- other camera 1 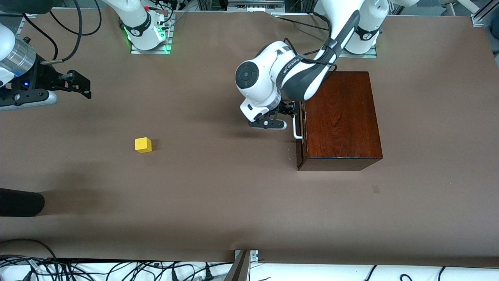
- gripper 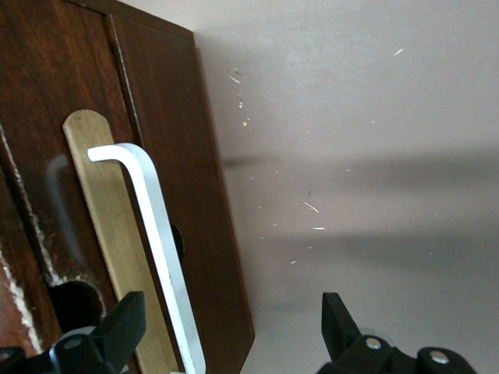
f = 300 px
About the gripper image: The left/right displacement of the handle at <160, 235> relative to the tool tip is 3.9 cm left.
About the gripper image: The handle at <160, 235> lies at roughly 16.4 cm from the camera.
